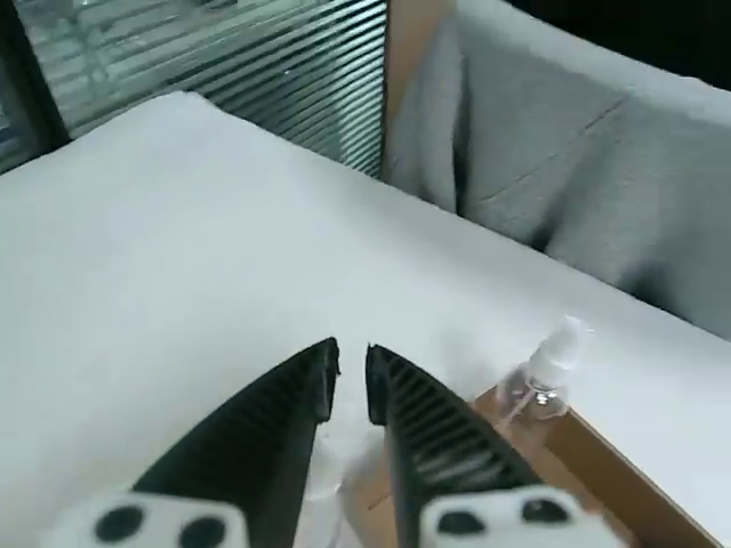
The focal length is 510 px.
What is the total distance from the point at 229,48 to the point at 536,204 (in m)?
0.56

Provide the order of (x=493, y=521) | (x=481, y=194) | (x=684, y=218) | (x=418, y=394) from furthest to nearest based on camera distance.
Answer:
1. (x=481, y=194)
2. (x=684, y=218)
3. (x=418, y=394)
4. (x=493, y=521)

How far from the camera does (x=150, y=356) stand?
1.414 feet

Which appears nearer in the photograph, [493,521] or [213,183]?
[493,521]

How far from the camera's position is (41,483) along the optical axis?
35.8 centimetres

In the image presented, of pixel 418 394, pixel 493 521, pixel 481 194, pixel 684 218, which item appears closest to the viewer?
pixel 493 521

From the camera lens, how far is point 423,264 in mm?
511

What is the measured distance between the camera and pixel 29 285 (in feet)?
1.57

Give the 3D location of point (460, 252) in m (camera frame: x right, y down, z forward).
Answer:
(0.086, -0.022, 0.522)

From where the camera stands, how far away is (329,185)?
1.951 feet

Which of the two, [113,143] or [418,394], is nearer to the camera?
[418,394]

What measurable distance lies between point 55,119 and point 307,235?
1.191ft

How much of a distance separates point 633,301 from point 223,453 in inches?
18.68

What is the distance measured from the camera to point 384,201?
57.7 centimetres

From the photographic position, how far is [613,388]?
0.42 meters

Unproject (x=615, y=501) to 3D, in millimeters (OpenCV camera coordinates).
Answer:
(156, 149, 339)

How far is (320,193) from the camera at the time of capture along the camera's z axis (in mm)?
584

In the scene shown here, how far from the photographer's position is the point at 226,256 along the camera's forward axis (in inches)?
20.19

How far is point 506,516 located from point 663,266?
1.443ft

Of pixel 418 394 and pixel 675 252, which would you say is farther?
pixel 675 252

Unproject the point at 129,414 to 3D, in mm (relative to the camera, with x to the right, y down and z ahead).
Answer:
(-189, 108, 396)

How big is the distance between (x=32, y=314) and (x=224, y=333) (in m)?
0.17

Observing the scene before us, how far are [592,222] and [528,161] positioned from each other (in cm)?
7.8
